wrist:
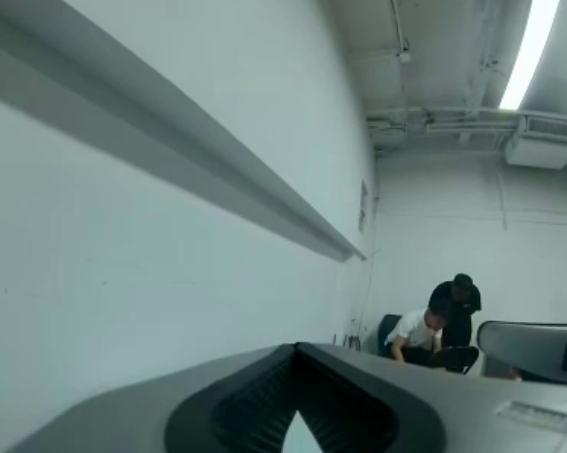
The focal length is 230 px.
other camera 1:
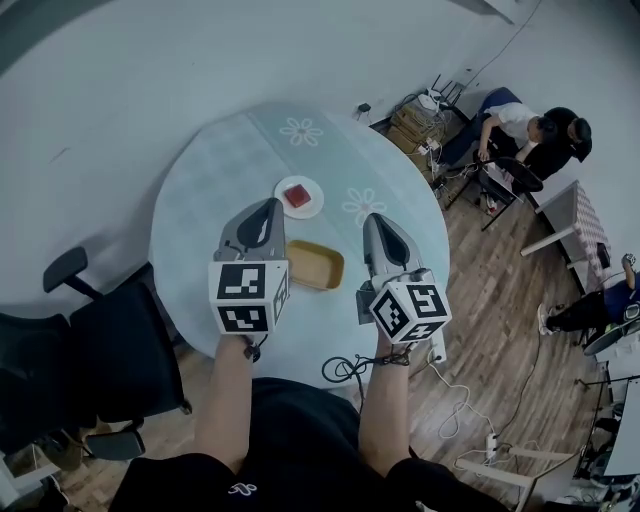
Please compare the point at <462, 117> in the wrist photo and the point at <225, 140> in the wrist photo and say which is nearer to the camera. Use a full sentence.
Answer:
Checking the point at <462, 117> in the wrist photo against the point at <225, 140> in the wrist photo, the one with less depth is the point at <225, 140> in the wrist photo.
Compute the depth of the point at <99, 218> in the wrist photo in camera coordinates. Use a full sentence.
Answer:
The image puts the point at <99, 218> in the wrist photo at a depth of 468 millimetres.
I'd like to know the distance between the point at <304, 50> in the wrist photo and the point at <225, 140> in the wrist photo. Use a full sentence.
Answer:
The 3D distance between the point at <304, 50> in the wrist photo and the point at <225, 140> in the wrist photo comes to 828 millimetres.
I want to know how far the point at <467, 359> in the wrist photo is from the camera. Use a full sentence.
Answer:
Seen from the camera, the point at <467, 359> in the wrist photo lies at a depth of 1164 millimetres.
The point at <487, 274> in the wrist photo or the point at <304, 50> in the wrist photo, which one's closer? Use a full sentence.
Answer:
For the point at <304, 50> in the wrist photo versus the point at <487, 274> in the wrist photo, closer to the camera is the point at <304, 50> in the wrist photo.
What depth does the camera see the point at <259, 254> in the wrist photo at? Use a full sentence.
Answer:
Relative to the camera, the point at <259, 254> in the wrist photo sits at a depth of 1056 millimetres.
